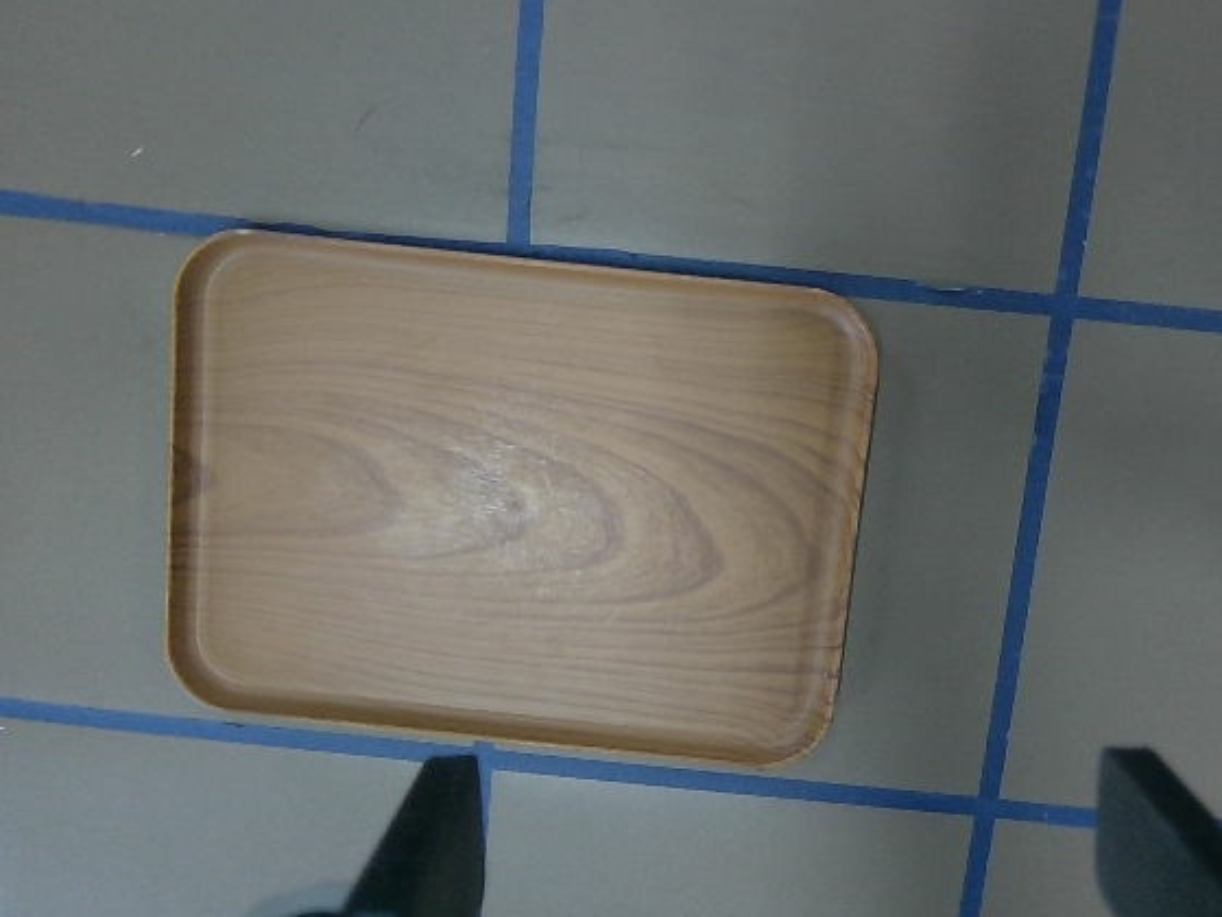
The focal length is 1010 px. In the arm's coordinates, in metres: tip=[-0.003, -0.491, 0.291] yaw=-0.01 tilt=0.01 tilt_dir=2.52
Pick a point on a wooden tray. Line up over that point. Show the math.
Wooden tray: pixel (492, 496)
Going straight down, the gripper lands at: (743, 469)
Error right in the picture ≈ -0.116 m
Error up in the picture ≈ -0.010 m
Picture right, in the arm's axes = (cos(yaw), sin(yaw)) = (cos(-0.01), sin(-0.01)) = (1.000, -0.010)
Picture up, in the arm's axes = (-sin(yaw), cos(yaw)) = (0.010, 1.000)
Move = error right × picture right + error up × picture up = -0.116 × (1.000, -0.010) + (-0.010) × (0.010, 1.000) = (-0.116, -0.009) m
New position = tip + move = (-0.003, -0.491) + (-0.116, -0.009) = (-0.119, -0.500) m
Length of the move = √((-0.116)² + (-0.009)²) = 0.116 m
Lined up to begin with (within 0.02 m)? 0.116 ≥ 0.02, so no
